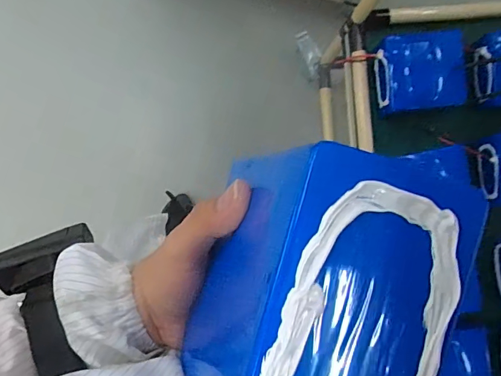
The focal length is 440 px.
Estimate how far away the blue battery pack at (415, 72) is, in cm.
82.6
